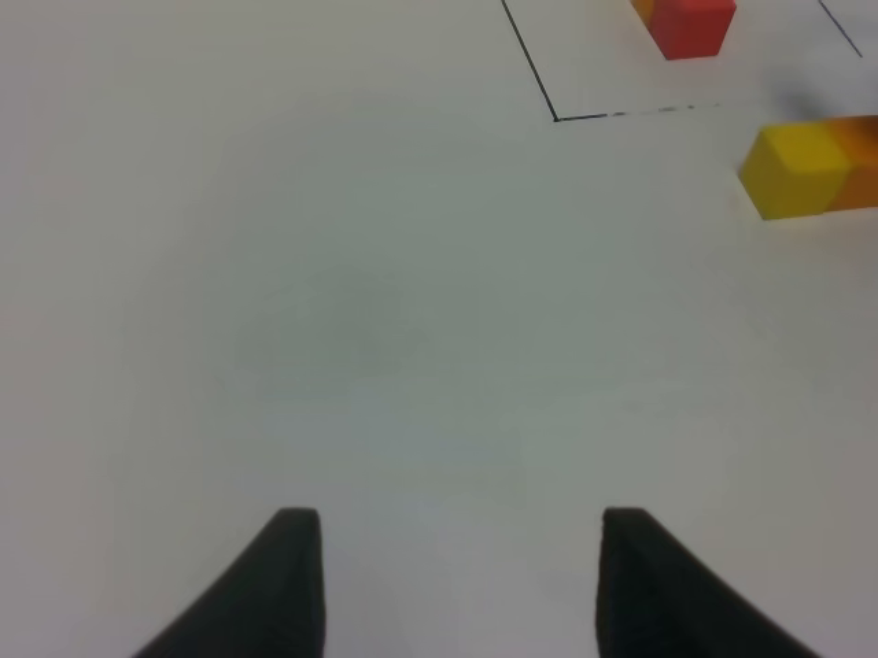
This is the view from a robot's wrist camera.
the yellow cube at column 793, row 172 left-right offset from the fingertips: 0.195 m to the right
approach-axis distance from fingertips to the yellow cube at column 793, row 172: 0.370 m
